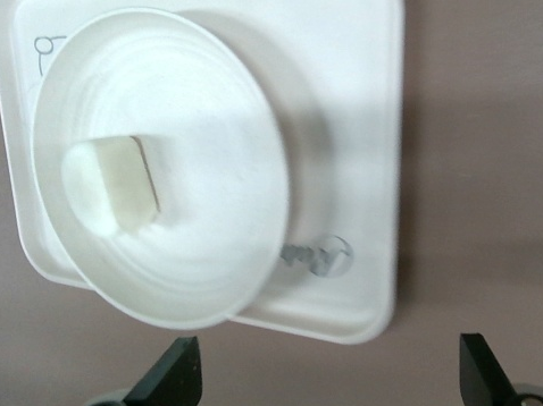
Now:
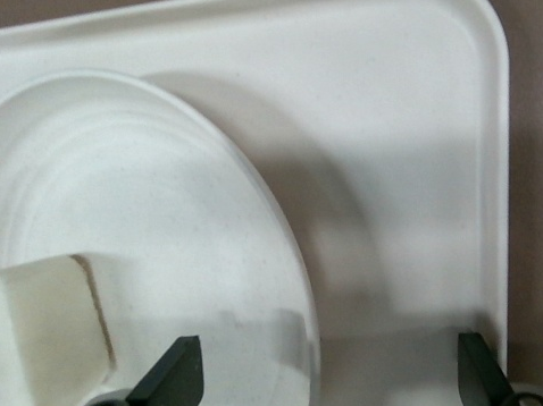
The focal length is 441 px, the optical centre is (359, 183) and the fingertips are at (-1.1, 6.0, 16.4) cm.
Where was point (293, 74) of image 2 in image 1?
[277, 16]
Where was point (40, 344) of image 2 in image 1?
[116, 185]
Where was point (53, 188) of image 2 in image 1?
[113, 90]
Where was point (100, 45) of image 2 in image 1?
out of view
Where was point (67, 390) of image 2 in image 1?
[133, 216]
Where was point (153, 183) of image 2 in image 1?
[185, 86]
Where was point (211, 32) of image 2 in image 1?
out of view
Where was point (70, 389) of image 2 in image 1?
[135, 216]
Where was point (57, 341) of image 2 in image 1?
[125, 186]
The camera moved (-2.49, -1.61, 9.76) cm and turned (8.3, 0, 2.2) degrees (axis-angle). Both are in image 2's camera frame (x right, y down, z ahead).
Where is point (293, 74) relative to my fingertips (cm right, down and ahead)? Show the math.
Same point in image 1: (277, 16)
Lens distortion: small, but the point shifts too little to triangulate reliably
Depth ≈ 15.7 cm
Right of the camera = (x - centre x) * depth / focal length = (293 - 359) * 15.7 / 441 = -2.3 cm
Down from the camera = (y - centre y) * depth / focal length = (74 - 183) * 15.7 / 441 = -3.9 cm
From the fingertips = (right, down, depth) - fingertips = (-2.3, -3.9, 15.7) - (-1.1, 6.0, 16.4) = (-1.2, -9.9, -0.7) cm
Between the fingers? no
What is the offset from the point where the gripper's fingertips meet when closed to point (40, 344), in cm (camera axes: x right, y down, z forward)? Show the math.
Same point in image 1: (116, 185)
Lens distortion: small
Corrected for the turn = (116, 185) rotated by (-8.3, 0, -2.2) degrees = (114, 259)
Shift in y = 259 - 344 = -85 px
Pixels from centre = 259 - 183 = 76 px
Depth = (focal length * move down - pixels from centre * move ahead) / shift = (441 * (-1.61) - 76 * 9.76) / (-85) = (-710.01 - 741.76) / (-85) = -1451.77 / (-85) = 17.1 cm
Right of the camera = (x - centre x) * depth / focal length = (40 - 359) * 17.1 / 441 = -12.4 cm
Down from the camera = (y - centre y) * depth / focal length = (344 - 183) * 17.1 / 441 = 6.2 cm
From the fingertips = (right, down, depth) - fingertips = (-12.4, 6.2, 17.1) - (-1.1, 6.0, 16.4) = (-11.3, 0.2, 0.7) cm
Between the fingers? no
